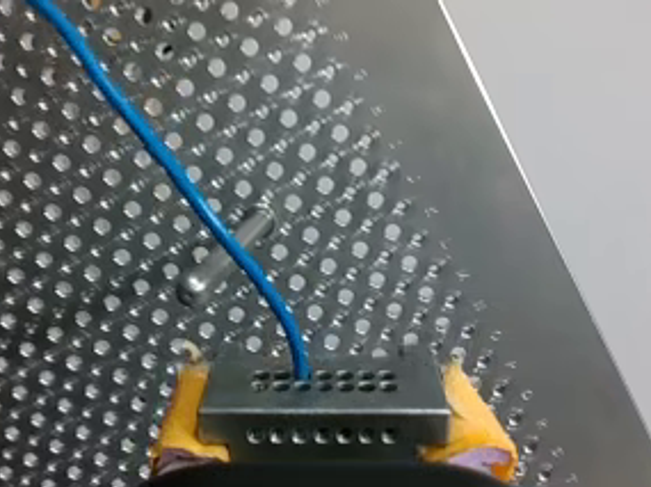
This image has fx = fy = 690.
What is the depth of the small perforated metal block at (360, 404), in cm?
11.1
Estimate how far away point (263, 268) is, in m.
0.38
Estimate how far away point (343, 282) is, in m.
0.38
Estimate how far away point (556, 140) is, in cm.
35.7
